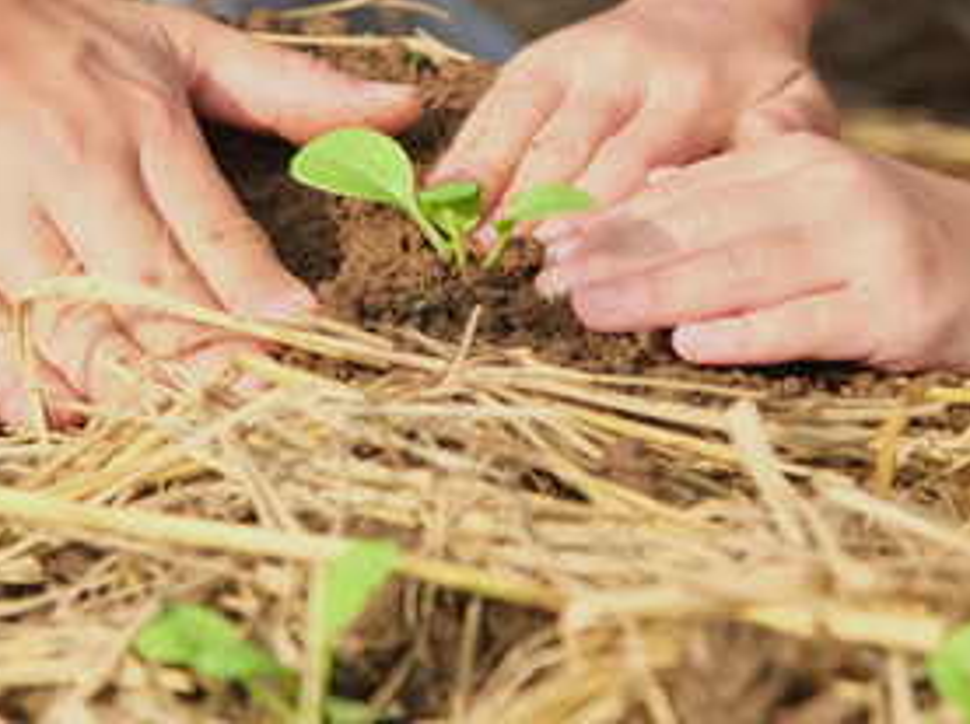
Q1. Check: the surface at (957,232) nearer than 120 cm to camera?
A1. Yes.

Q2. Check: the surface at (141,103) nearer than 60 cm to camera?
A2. No.

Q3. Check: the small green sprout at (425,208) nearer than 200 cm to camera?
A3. Yes.

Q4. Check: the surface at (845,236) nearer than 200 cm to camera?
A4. Yes.

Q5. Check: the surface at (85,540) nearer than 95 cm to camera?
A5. Yes.

